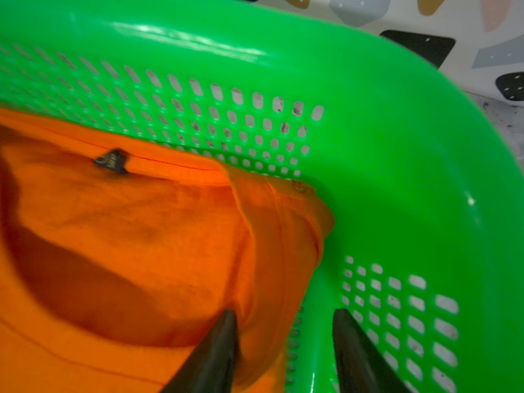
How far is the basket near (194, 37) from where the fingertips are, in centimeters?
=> 10.4
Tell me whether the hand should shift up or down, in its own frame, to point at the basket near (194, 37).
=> up
